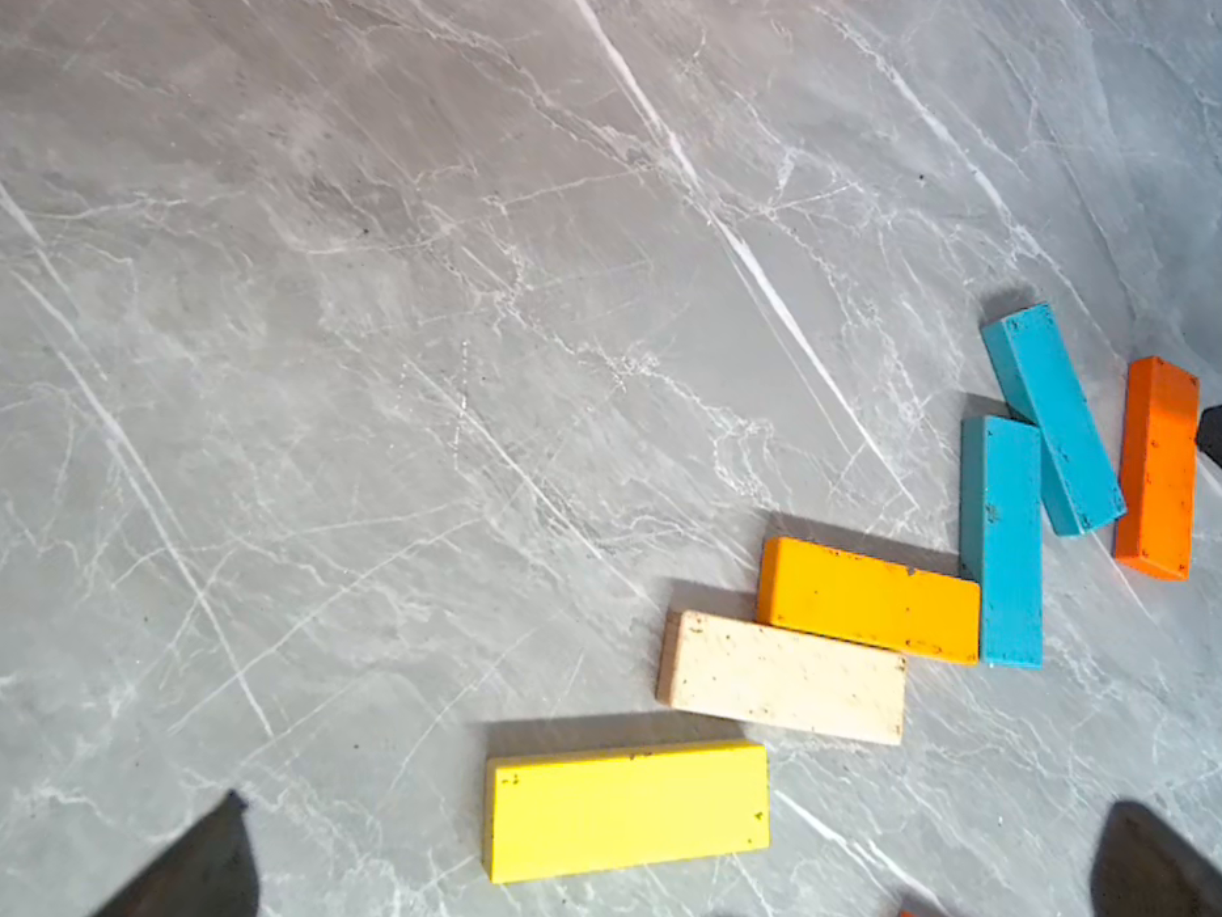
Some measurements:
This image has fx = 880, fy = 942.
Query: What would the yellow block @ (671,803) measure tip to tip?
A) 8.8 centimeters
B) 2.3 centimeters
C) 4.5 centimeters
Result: A)
